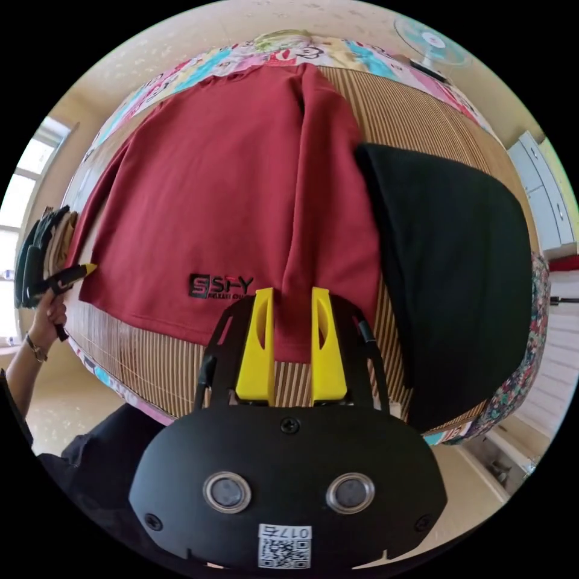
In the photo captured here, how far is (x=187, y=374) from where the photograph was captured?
0.518 feet

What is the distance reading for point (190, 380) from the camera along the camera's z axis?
157 millimetres
